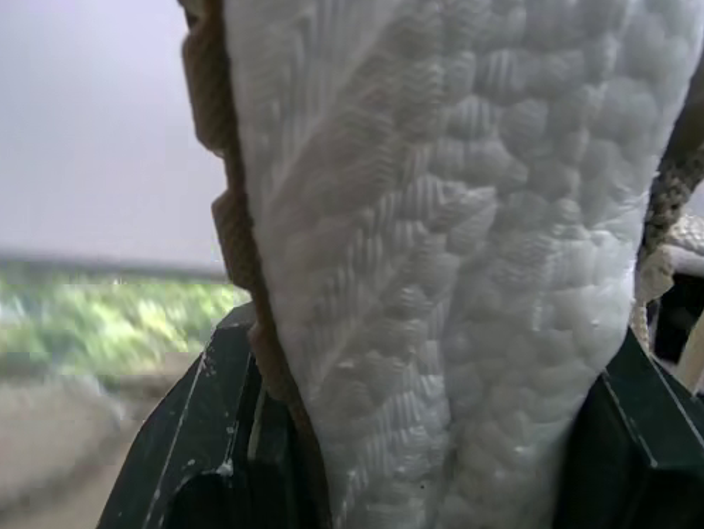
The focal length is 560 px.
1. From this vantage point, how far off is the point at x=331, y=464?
About 63 millimetres
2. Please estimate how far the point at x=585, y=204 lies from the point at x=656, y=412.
About 24 millimetres
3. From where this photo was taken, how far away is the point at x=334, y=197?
About 55 millimetres
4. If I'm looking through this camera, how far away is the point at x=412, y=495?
About 64 millimetres
